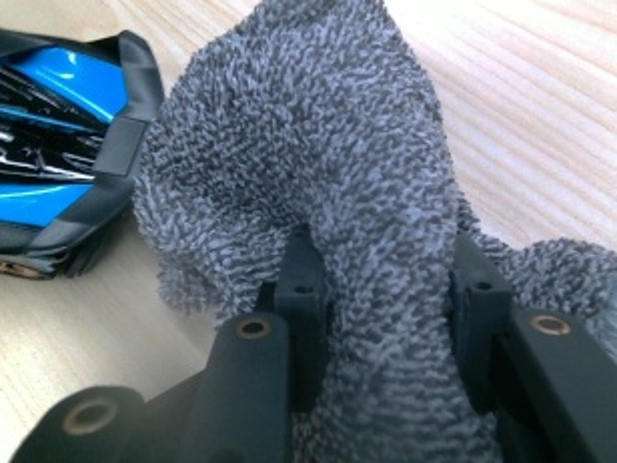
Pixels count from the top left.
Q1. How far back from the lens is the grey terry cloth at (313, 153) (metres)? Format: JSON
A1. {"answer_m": 0.090}

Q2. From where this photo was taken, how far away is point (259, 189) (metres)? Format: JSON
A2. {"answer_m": 0.097}

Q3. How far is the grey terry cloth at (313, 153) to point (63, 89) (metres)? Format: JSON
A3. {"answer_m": 0.078}

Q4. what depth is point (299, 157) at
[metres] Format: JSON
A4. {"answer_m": 0.092}

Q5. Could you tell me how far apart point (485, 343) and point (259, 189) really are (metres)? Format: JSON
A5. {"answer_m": 0.055}

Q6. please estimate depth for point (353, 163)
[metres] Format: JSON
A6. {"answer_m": 0.086}

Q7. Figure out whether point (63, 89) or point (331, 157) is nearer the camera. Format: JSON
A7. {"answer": "point (331, 157)"}

